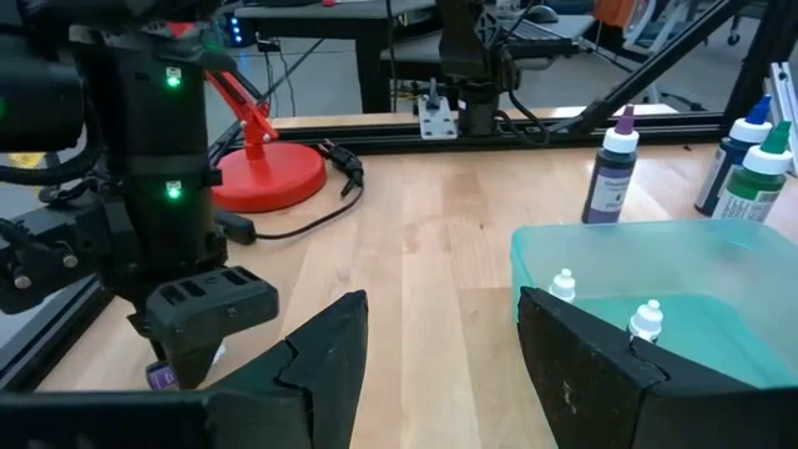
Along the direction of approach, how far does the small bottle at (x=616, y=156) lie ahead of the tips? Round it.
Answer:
26 centimetres.
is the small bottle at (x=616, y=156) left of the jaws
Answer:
No.
